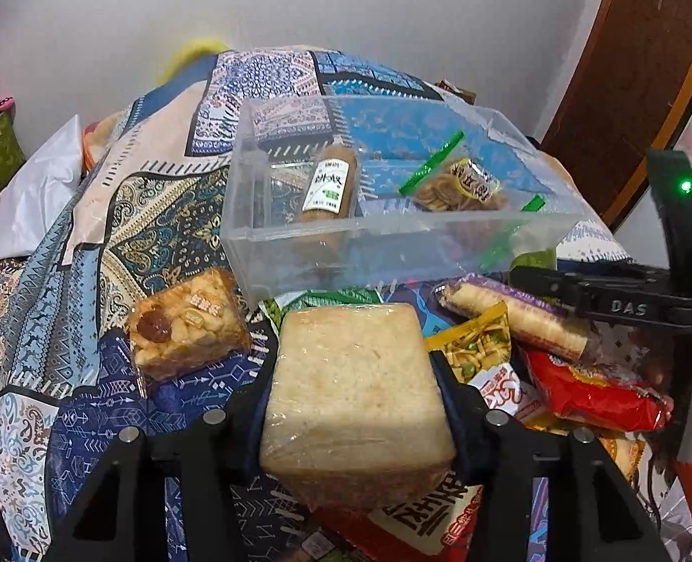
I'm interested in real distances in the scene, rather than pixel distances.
distance from pixel <144, 213> to pixel <488, 96>: 1866 mm
pixel <164, 222> z-depth: 246 mm
pixel <558, 144> range from camera: 1574 mm
nearest to cam (pixel <464, 268>|pixel <448, 227>): Pixel <448, 227>
straight-line distance pixel <558, 144> to pixel <164, 222>: 2265 mm
farther item, pixel <488, 96> vs pixel <144, 213>: Pixel <488, 96>
lens-to-pixel <383, 448> distance: 74 mm
